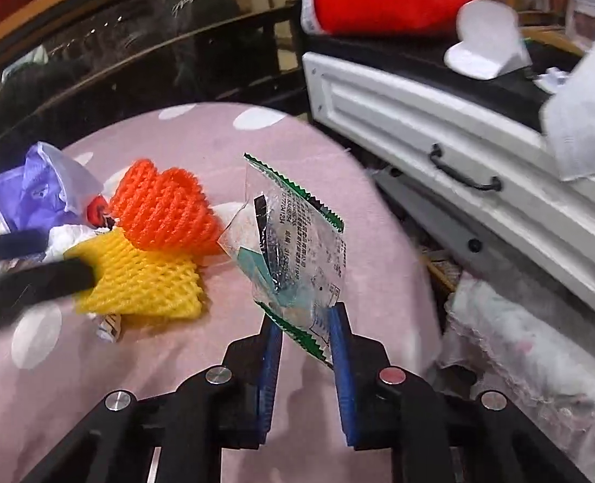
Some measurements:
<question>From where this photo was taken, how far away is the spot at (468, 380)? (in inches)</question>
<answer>19.5in</answer>
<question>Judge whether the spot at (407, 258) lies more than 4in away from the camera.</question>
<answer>yes</answer>
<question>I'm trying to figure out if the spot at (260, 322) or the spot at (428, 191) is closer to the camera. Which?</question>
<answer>the spot at (260, 322)</answer>
